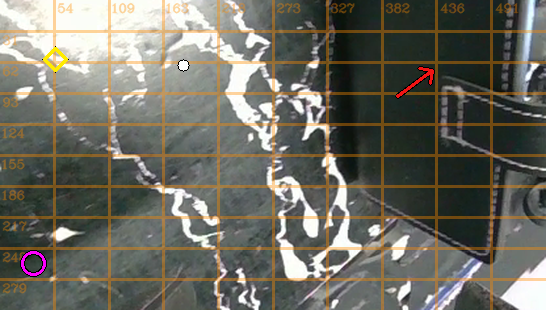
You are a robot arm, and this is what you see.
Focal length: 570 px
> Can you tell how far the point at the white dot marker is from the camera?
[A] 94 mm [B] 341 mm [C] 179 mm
C
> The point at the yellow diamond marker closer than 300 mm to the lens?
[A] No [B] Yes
B
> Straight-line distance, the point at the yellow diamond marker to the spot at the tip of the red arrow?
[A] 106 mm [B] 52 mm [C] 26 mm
A
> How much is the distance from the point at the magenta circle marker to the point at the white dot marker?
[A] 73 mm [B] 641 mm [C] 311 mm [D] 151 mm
A
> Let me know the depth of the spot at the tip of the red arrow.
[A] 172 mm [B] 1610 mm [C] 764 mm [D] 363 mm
A
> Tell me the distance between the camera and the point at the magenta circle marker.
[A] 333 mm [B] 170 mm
B
